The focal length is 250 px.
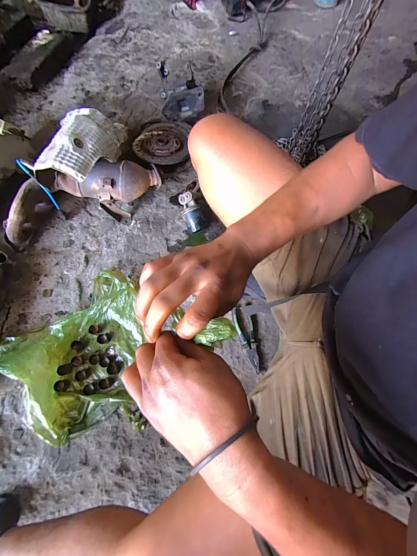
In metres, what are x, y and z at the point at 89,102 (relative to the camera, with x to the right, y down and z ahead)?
(-0.452, -0.664, 0.935)

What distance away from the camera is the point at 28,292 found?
0.71m

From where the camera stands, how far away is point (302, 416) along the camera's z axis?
36.8 centimetres

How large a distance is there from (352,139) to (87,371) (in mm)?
766

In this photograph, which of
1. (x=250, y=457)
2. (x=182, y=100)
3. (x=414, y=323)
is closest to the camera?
(x=250, y=457)

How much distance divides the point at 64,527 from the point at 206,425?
1.714 ft

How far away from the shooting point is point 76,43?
3.497 ft

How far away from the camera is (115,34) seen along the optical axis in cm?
108.6

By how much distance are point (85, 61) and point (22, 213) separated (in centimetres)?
78.6

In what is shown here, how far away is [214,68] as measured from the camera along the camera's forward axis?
40.99 inches

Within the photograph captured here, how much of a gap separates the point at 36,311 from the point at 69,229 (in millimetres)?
263

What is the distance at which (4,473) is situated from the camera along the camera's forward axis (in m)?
0.60

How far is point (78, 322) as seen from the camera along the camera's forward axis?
2.270 ft

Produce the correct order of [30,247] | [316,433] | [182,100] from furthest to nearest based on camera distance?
[182,100]
[30,247]
[316,433]

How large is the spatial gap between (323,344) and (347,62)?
20.90 inches

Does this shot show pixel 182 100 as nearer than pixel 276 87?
Yes

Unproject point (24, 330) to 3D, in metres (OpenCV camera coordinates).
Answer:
(-0.518, 0.147, 0.694)

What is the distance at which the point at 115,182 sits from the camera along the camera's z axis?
2.319ft

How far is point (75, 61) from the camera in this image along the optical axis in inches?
40.41

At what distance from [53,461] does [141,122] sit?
1.08 meters

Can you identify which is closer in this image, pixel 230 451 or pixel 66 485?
pixel 230 451

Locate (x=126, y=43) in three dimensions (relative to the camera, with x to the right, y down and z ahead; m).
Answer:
(-0.354, -1.010, 1.061)

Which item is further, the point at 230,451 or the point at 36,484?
the point at 36,484
